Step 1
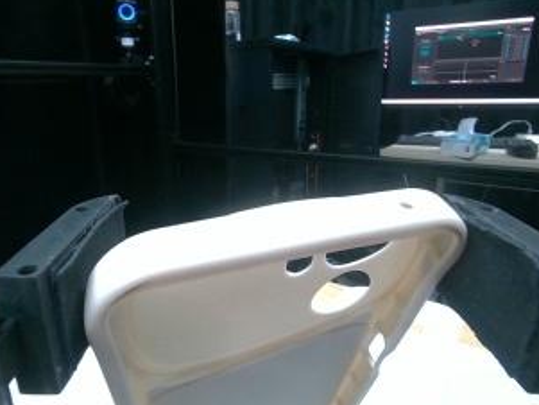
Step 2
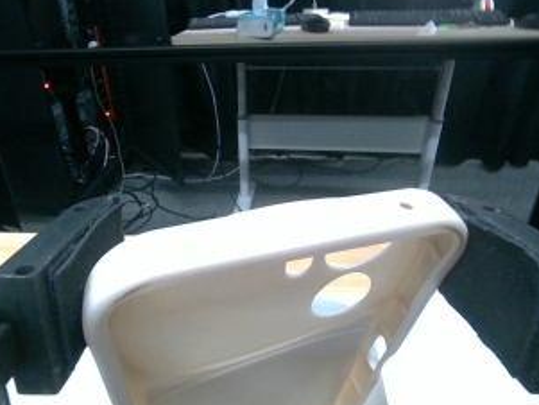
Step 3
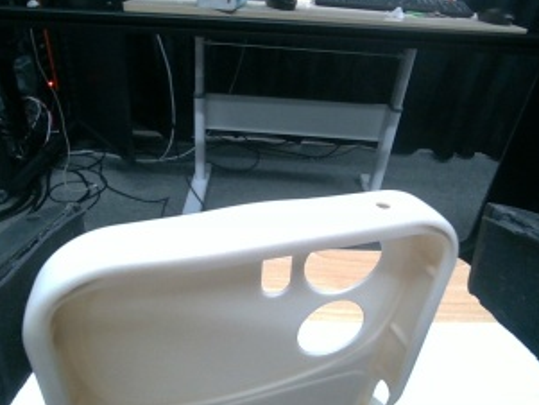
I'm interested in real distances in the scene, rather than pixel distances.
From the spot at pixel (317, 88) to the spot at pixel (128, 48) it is 82 centimeters.
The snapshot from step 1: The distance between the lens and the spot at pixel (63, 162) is 139 centimeters.
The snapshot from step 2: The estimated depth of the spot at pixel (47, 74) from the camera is 157 centimeters.
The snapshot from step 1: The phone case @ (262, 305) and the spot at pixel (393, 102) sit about 171 centimeters from each other.
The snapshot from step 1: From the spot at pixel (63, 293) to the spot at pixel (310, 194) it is 225 centimeters.
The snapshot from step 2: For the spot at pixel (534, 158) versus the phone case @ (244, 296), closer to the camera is the phone case @ (244, 296).
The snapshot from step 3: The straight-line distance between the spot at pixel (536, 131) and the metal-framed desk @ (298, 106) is 83 centimeters.
